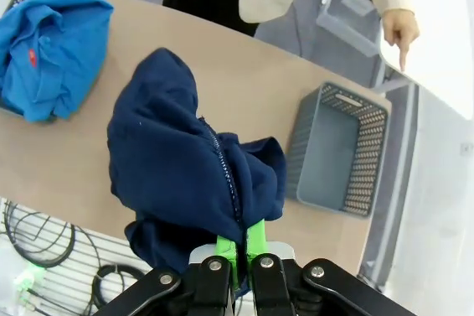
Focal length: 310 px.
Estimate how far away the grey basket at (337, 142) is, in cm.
83.4
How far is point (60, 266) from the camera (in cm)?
72.4
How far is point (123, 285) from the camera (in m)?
0.78
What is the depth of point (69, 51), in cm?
50.2
